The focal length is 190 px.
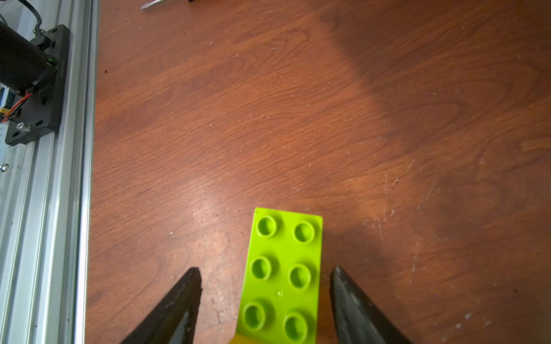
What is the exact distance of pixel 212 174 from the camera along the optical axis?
177 millimetres

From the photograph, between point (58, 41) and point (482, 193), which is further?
point (58, 41)

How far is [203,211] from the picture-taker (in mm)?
167

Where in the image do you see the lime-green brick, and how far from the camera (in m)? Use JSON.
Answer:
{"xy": [283, 268], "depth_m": 0.083}

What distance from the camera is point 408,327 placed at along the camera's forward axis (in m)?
0.114

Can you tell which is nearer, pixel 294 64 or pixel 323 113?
pixel 323 113

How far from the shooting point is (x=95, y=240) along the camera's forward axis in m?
0.182

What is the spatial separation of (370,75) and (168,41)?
0.812 feet

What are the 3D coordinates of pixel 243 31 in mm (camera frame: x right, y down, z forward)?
(-27, -151, 229)

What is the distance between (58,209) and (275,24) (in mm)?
304

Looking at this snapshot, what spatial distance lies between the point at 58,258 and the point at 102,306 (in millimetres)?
77

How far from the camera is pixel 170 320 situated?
0.068m

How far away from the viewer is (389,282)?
122mm

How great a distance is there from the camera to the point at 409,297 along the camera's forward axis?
0.118 meters

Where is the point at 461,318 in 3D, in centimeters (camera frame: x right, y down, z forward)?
(11.1, 7.9, 11.0)

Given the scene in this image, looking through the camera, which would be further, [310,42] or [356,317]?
[310,42]

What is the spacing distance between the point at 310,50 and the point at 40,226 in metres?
0.329

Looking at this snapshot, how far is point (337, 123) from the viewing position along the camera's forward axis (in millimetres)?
165
